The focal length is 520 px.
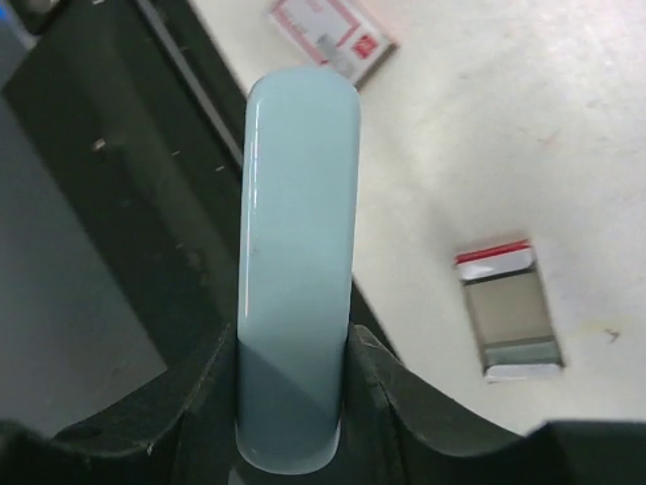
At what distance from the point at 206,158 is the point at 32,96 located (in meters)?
0.152

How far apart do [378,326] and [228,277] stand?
0.104 m

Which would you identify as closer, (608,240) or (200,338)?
(608,240)

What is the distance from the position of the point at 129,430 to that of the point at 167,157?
293 millimetres

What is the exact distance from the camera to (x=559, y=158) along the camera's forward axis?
0.256m

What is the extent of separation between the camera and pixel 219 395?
10.8 centimetres

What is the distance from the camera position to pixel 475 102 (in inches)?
10.45

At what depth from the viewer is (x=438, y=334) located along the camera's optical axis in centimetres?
29.6

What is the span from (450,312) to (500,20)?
0.488 feet

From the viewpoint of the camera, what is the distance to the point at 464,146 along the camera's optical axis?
271 mm

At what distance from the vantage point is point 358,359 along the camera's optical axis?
115 millimetres

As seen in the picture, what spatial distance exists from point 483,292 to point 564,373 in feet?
0.193

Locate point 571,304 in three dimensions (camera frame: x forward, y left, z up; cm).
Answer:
(26.6, -12.5, -3.1)

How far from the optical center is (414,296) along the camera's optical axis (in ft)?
0.974

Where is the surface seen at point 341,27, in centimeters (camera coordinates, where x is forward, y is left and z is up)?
(27.2, -0.9, 11.0)

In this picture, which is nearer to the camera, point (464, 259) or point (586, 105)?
point (586, 105)

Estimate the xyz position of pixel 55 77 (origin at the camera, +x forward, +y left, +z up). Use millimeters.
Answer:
(362, 188, 116)

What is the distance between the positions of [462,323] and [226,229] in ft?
0.513

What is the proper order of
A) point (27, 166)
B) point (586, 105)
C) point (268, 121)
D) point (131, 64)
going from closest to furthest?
point (268, 121), point (586, 105), point (131, 64), point (27, 166)

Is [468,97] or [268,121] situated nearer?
[268,121]

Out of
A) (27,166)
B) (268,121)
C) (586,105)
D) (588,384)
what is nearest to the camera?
(268,121)

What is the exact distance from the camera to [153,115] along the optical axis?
1.117 feet

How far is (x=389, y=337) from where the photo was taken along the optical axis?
307 mm
